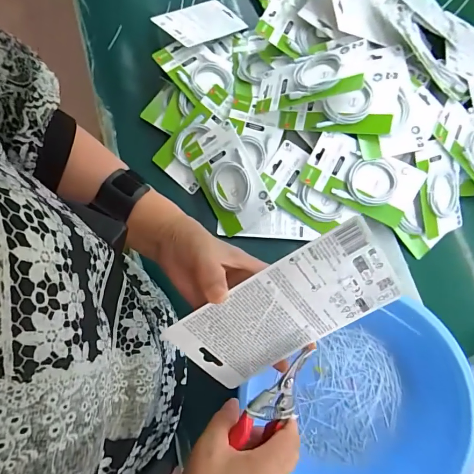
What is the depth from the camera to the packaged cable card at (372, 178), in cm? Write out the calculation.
Edge pixels: (310, 154), (412, 205)
True size across the line of sight ≈ 19.3 cm
Apparent size = √((412 − 310)² + (205 − 154)²) = 114 px
Focal length ≈ 360 px
Distance = focal length × true size ÷ apparent size = 360 × 19.3 ÷ 114 = 60.9 cm
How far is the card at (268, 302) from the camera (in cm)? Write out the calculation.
Edge pixels: (194, 362), (383, 253)
True size across the line of sight ≈ 18.1 cm
Apparent size = √((383 − 194)² + (362 − 253)²) = 218 px
Distance = focal length × true size ÷ apparent size = 360 × 18.1 ÷ 218 = 29.9 cm
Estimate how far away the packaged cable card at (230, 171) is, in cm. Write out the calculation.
Edge pixels: (204, 133), (253, 225)
True size across the line of sight ≈ 18.1 cm
Apparent size = √((253 − 204)² + (225 − 133)²) = 104 px
Distance = focal length × true size ÷ apparent size = 360 × 18.1 ÷ 104 = 62.7 cm
